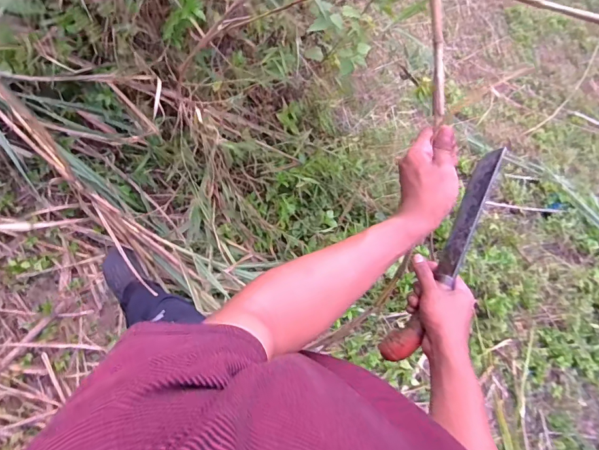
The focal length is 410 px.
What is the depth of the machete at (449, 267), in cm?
58.8
